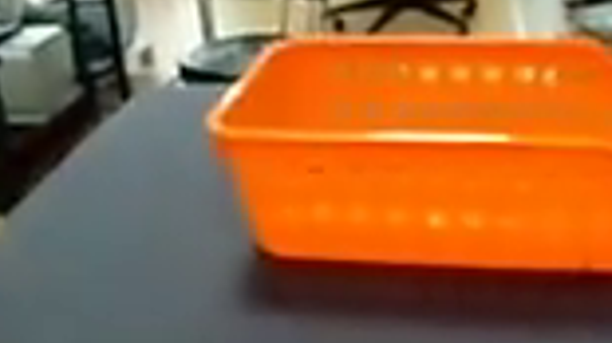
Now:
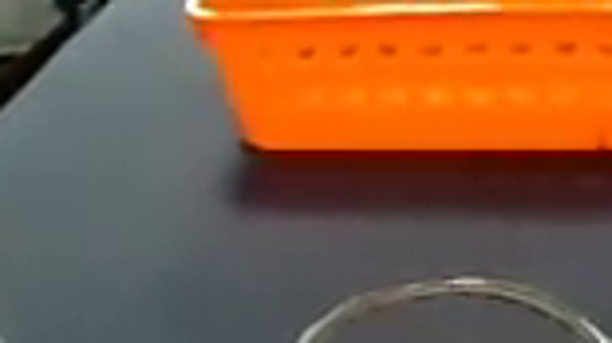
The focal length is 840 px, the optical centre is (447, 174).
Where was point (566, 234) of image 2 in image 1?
out of view
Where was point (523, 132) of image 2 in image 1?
[514, 250]
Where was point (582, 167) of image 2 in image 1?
[567, 285]
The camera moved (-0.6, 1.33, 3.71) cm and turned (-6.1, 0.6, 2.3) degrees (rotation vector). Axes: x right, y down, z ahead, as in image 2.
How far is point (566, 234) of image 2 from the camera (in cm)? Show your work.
Match in image 1: out of view, so can't triangulate
Depth by eye ~ 38.3 cm
